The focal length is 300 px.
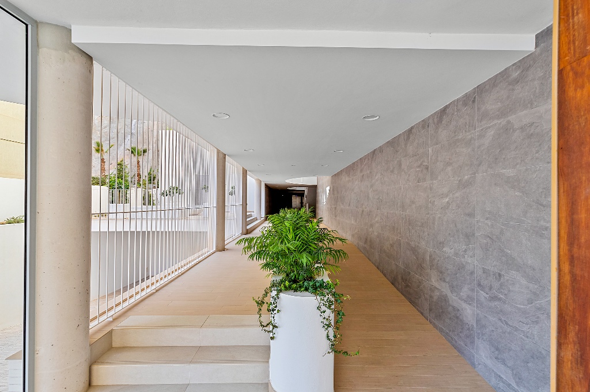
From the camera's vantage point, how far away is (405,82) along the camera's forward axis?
2.64 metres

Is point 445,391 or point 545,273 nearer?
point 545,273

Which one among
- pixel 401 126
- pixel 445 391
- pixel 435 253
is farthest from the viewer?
pixel 401 126

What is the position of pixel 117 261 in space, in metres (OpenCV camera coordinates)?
(-4.35, 1.61, 7.30)

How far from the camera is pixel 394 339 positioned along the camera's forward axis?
10.4ft

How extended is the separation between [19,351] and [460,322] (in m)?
3.57

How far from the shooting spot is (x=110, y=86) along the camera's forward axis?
2996 mm

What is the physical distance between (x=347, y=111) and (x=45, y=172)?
2851 mm

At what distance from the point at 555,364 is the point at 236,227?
982 centimetres

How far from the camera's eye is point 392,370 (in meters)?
2.63

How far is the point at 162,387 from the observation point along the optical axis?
253 cm

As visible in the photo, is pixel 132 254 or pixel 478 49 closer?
pixel 478 49

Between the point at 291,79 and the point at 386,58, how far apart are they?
2.65ft

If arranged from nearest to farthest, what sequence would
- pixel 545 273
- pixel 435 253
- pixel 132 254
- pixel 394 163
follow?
pixel 545 273 < pixel 435 253 < pixel 394 163 < pixel 132 254

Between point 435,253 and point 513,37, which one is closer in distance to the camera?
point 513,37

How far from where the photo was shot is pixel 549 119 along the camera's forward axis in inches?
76.9

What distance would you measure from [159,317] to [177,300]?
60cm

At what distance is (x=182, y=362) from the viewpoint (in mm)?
2629

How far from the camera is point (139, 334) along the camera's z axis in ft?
9.45

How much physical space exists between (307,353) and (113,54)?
258 centimetres

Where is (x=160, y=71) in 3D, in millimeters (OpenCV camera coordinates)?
(-1097, -1015, 2436)

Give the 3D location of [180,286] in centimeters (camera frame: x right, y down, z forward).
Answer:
(-168, 133, 439)

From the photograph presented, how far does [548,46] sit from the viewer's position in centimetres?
196
